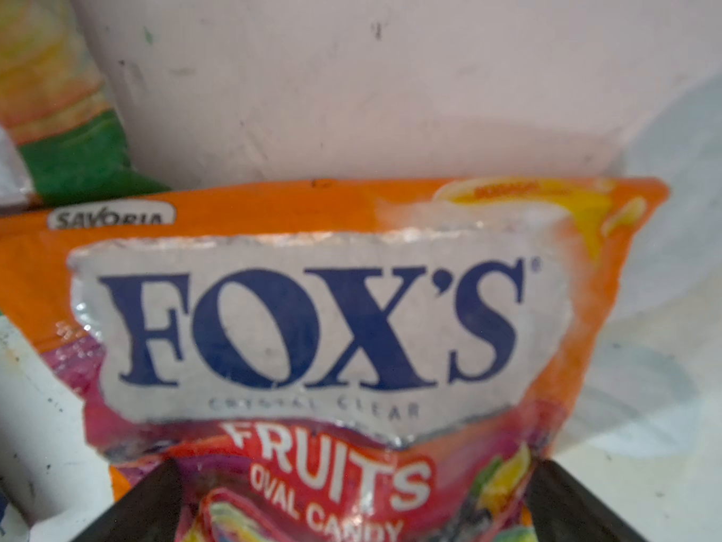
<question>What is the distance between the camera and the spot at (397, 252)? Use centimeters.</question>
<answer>6.1 centimeters.</answer>
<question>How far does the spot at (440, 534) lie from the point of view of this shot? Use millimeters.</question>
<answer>72 millimeters.</answer>
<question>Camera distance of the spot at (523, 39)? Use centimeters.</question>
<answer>7.4 centimeters.</answer>
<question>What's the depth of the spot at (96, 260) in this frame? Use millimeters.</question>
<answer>61 millimeters.</answer>
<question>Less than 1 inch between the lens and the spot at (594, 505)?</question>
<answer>No.</answer>
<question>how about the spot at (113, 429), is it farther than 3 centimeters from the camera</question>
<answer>Yes.</answer>
